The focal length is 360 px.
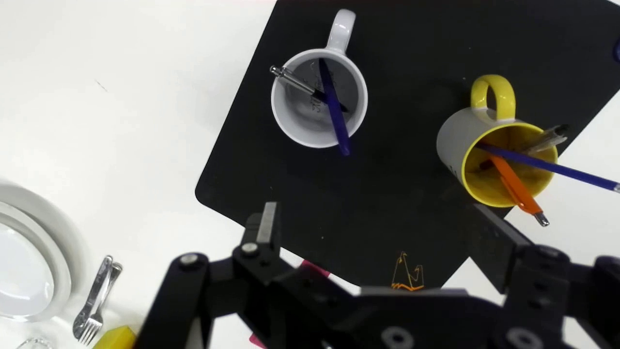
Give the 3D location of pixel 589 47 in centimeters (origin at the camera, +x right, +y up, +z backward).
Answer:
(28.4, 13.1, -36.0)

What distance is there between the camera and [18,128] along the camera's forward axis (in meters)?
0.465

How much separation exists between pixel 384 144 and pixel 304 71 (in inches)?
5.00

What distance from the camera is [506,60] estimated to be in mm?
373

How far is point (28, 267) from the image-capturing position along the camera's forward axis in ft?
1.720

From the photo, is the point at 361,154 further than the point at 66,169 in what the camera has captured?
No

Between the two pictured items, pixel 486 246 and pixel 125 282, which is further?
pixel 125 282

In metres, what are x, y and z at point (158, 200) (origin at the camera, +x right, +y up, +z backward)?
(-0.210, -0.034, -0.490)

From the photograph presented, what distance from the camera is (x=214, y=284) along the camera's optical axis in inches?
4.26

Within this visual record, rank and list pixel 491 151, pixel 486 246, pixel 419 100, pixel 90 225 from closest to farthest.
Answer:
pixel 486 246 → pixel 491 151 → pixel 419 100 → pixel 90 225

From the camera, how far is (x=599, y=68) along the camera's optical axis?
0.366m

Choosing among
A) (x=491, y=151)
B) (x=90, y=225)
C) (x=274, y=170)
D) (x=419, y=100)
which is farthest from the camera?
(x=90, y=225)

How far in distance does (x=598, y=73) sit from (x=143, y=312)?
0.687 metres

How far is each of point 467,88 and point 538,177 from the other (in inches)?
4.72

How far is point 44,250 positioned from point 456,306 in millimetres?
604

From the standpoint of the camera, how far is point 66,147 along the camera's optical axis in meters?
0.470

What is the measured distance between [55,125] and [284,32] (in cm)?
32.2

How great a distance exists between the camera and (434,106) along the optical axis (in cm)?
39.8

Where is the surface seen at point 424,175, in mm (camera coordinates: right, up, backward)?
(139, 2, -430)

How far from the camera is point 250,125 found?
434 millimetres

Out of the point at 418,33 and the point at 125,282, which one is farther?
the point at 125,282

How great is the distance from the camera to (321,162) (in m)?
0.439

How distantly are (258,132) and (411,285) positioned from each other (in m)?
0.295
